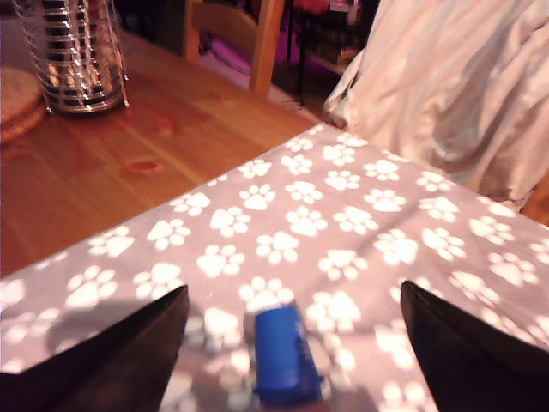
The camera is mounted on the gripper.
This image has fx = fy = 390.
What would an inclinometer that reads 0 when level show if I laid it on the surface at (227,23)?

83 degrees.

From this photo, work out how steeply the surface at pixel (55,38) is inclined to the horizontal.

86 degrees.

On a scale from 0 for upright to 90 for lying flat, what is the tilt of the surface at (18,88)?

86 degrees.

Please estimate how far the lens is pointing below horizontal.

38 degrees.

